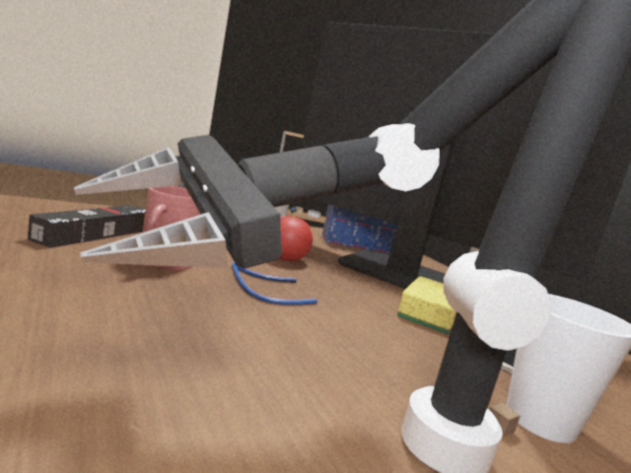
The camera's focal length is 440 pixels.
Q1. From the camera, how far is the cube seen at (505, 418), in cm? Number only.
A1. 37.0

Q2. From the camera, how far is the cup seen at (567, 369), in cm? Number only.
A2. 36.4

Q3. From the camera, how far is the sponge seen at (427, 305), in cm? Number only.
A3. 58.2

Q4. From the camera, how far is the surface at (367, 289), in cm? Number only.
A4. 69.2

Q5. From the camera, how far is the surface at (589, 241), in cm? Number only.
A5. 66.5

Q6. From the camera, how far is the surface at (465, 392), in cm? Number only.
A6. 30.8

Q7. Looking at this photo, is the surface at (418, 156) or the surface at (382, 211) farther from where the picture was taken?
A7. surface at (382, 211)

